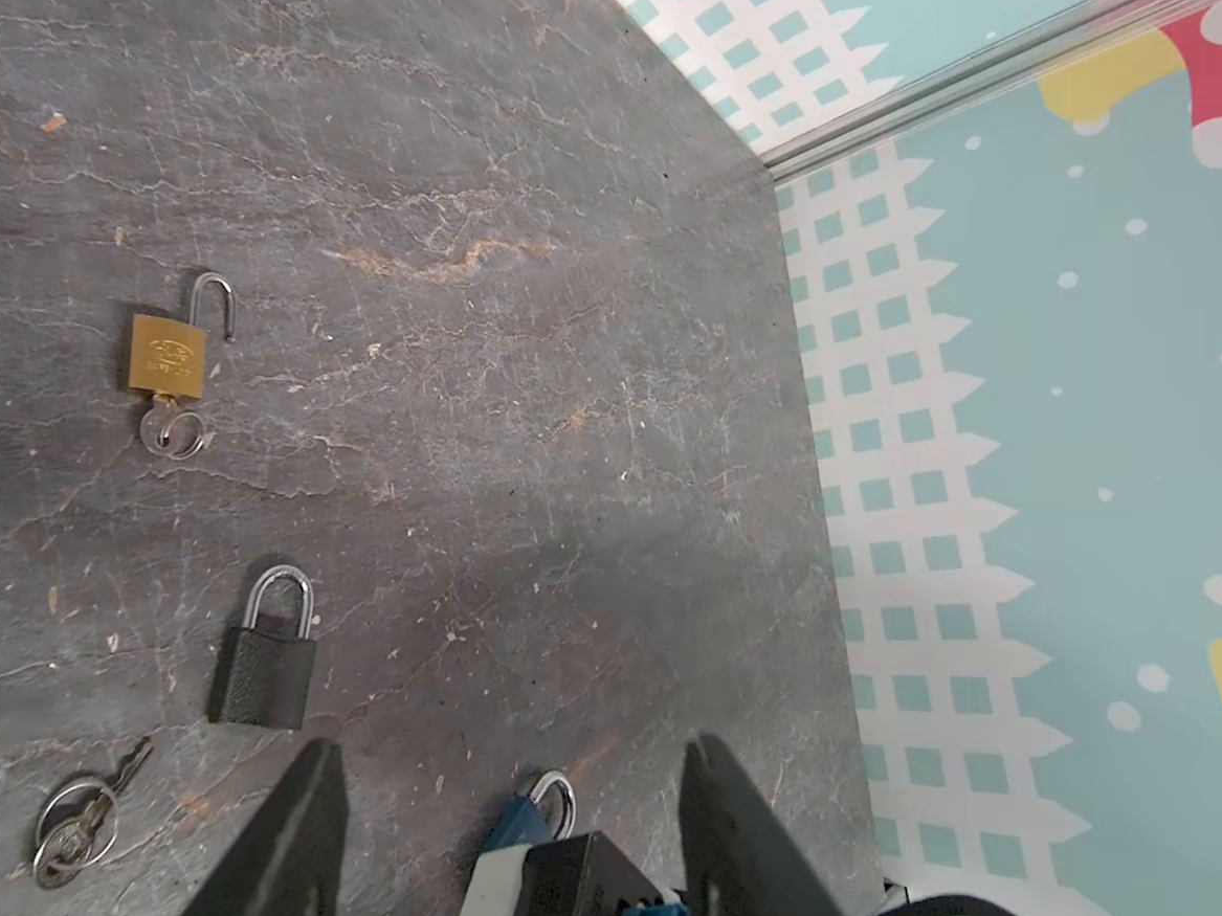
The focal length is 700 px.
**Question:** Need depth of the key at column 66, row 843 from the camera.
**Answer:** 19.5 cm.

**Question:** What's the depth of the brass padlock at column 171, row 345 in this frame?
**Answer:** Roughly 24.1 cm from the viewpoint.

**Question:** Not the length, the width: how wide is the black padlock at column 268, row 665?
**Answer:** Something like 3.1 cm.

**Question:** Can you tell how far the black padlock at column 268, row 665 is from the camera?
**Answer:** 24.0 cm or so.

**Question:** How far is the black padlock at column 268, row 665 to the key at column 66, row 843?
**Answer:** Close to 6.8 cm.

